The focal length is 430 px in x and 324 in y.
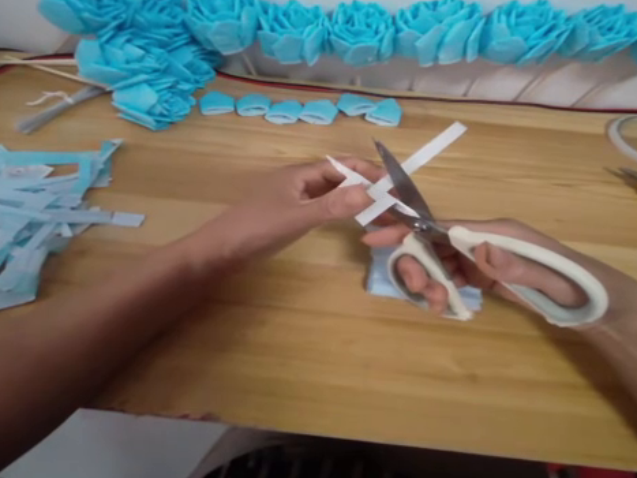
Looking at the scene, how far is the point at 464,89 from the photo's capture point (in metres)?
0.423

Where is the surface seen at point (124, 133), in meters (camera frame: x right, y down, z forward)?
(-0.179, -0.128, 0.381)

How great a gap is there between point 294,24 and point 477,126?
0.721 feet

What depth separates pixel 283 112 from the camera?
392 mm

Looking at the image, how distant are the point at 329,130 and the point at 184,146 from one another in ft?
0.447

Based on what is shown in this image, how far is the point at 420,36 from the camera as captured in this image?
303 mm

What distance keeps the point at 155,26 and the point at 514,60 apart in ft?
1.006

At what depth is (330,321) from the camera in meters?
0.309

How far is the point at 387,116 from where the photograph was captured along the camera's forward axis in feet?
1.303

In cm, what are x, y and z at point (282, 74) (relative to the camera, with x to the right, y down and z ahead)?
(-4.0, -23.4, 42.9)

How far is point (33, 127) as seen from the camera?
37.6cm

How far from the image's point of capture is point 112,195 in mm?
349

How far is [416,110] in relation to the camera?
16.42 inches

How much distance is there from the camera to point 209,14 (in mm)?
320

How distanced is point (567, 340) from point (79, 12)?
46.3 cm

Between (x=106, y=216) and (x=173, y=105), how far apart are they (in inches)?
5.67

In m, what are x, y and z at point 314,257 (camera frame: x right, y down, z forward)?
(-0.003, 0.018, 0.341)
